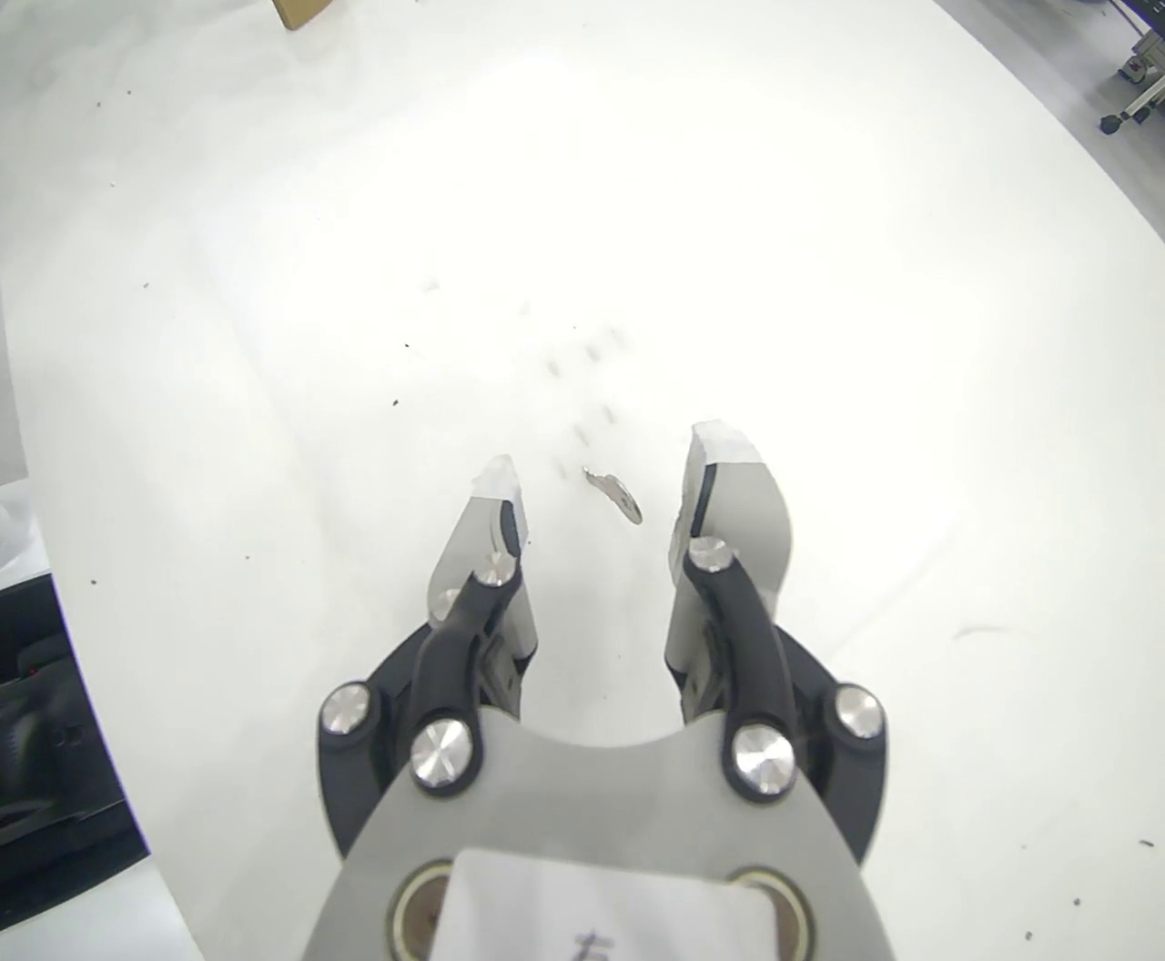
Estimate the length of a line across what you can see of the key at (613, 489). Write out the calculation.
Actual span ≈ 2.5 cm
Opposite edges: (594, 472), (643, 517)
Span in pixels = √((643 − 594)² + (517 − 472)²) = 67 px
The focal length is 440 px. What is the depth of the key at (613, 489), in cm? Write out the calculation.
Distance from the camera = focal length × actual span / span in pixels = 440 × 2.5 / 67 = 16.4 cm
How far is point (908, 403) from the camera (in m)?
0.188
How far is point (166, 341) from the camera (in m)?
0.175
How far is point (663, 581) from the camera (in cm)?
16.1
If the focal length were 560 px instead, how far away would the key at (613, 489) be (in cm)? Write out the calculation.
Distance from the camera = focal length × actual span / span in pixels = 560 × 2.5 / 67 = 20.9 cm
